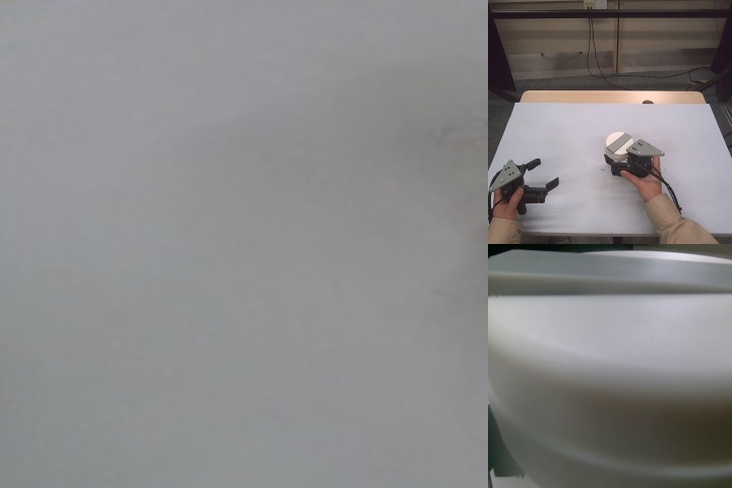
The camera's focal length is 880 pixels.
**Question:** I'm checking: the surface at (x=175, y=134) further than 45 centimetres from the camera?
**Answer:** Nope

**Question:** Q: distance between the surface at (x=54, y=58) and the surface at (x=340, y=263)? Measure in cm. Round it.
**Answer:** 18 centimetres

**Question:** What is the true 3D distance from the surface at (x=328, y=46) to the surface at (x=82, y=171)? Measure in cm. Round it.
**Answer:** 17 centimetres

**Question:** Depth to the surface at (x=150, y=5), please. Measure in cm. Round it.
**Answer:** 45 centimetres

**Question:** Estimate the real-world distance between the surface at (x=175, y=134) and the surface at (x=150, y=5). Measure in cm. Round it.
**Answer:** 14 centimetres

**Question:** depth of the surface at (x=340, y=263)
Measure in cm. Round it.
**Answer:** 28 centimetres

